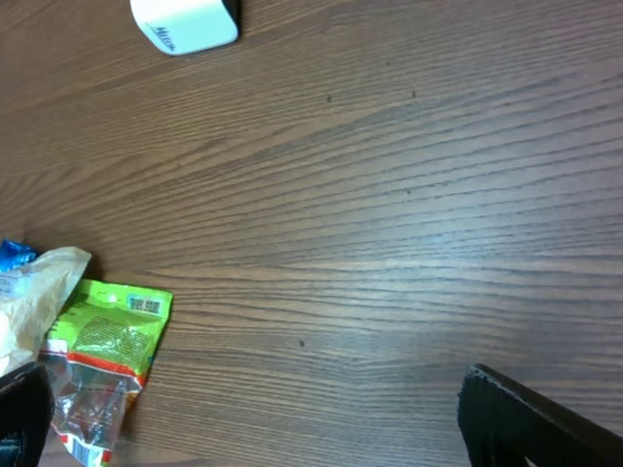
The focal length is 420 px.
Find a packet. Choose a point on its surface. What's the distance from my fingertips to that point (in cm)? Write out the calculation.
Where the fingertips would meet: at (252, 386), depth ≈ 9.5 cm
Packet: at (105, 332), depth ≈ 39.1 cm
Ahead = object depth − fingertip depth = 39.1 − 9.5 = 29.6 cm
Right of the fingertips ≈ -13.7 cm
Down from the fingertips ≈ 6.0 cm
Total distance = √(ahead² + right² + down²) = √(29.6² + (-13.7)² + 6.0²) = 33.2 cm
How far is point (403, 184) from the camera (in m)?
0.318
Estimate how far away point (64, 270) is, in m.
0.389
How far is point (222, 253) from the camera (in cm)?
37.6
